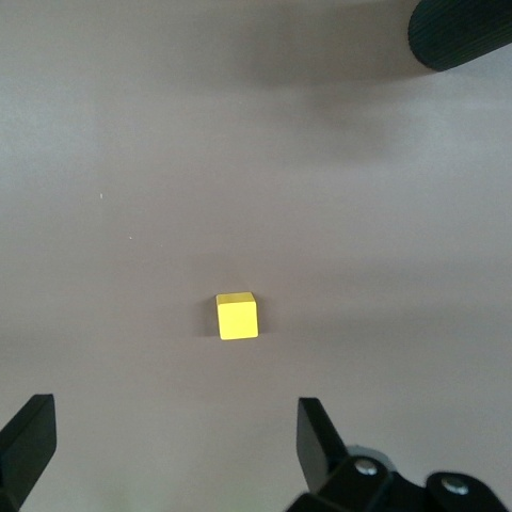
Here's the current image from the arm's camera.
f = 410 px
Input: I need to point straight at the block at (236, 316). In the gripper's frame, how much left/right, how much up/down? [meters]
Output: 0.052 m to the right / 0.059 m down.
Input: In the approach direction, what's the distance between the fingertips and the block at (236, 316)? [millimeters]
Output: 368 mm.
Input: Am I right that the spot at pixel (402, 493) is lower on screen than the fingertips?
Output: Yes.
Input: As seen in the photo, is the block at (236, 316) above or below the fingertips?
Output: Above.
